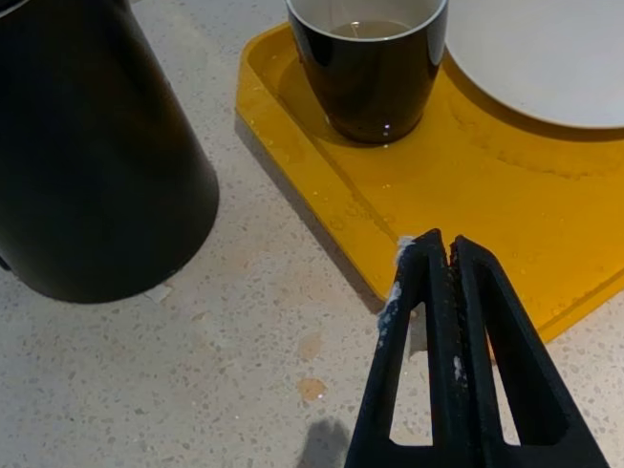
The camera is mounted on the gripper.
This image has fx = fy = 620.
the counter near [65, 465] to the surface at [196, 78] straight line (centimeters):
27
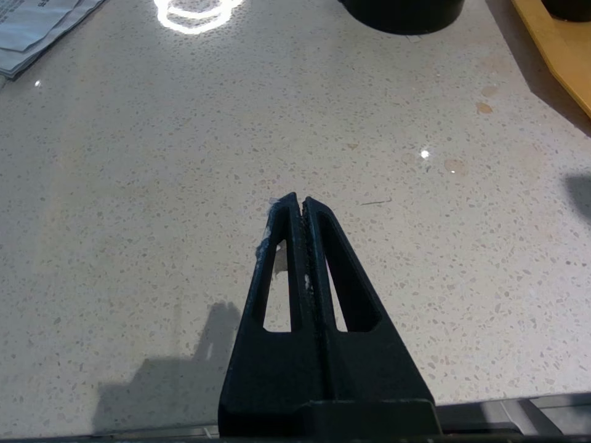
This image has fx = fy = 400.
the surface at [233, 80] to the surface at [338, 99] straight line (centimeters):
10
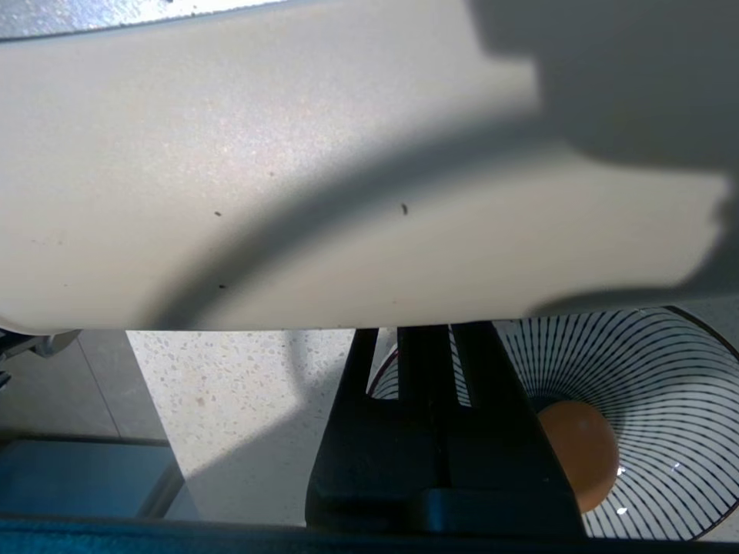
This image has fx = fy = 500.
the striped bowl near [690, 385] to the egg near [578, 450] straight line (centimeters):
6
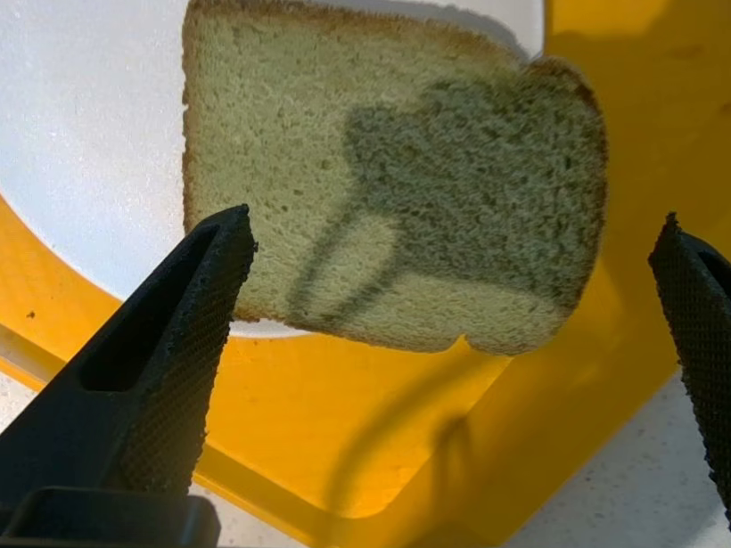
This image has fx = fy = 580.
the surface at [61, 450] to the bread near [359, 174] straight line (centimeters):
12
